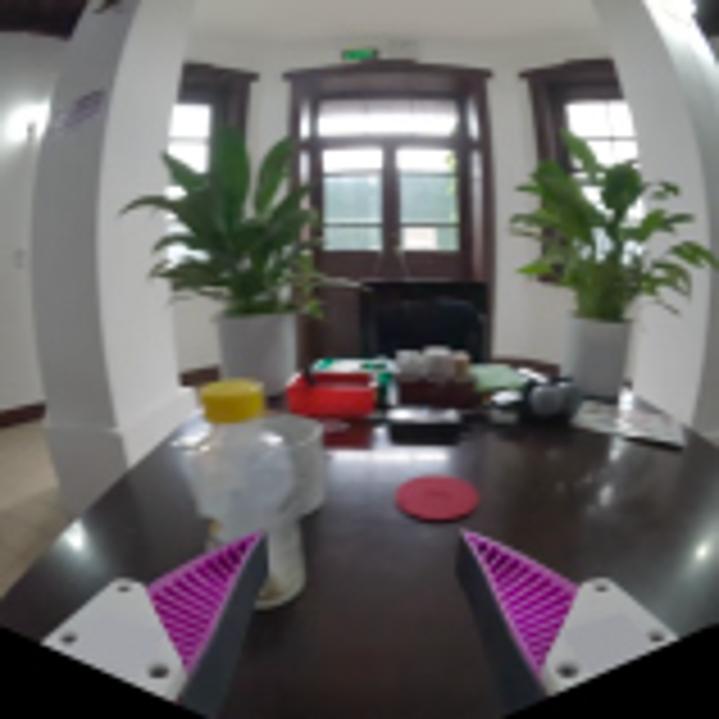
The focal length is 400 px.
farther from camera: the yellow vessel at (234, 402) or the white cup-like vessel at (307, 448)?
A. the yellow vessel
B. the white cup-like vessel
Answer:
B
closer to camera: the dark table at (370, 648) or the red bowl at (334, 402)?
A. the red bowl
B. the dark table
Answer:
B
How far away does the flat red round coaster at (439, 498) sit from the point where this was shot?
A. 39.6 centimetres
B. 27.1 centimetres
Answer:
A
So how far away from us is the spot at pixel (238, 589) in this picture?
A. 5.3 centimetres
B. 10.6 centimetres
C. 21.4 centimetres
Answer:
B
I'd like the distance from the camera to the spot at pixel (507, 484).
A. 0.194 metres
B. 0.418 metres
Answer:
B
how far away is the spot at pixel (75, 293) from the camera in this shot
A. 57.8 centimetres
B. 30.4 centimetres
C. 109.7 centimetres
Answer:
C
